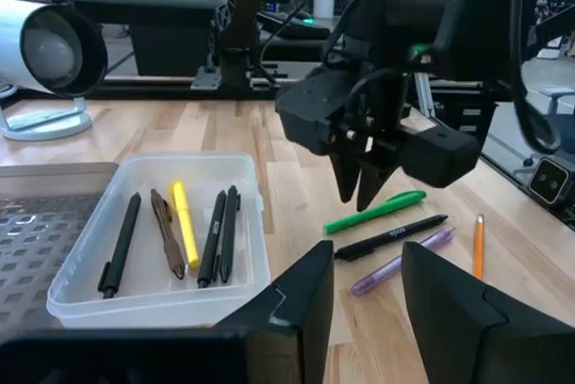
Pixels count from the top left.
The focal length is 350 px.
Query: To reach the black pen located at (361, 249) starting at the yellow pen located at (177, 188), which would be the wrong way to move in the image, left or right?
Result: left
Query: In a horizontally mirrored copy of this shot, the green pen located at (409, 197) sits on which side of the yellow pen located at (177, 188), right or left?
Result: left
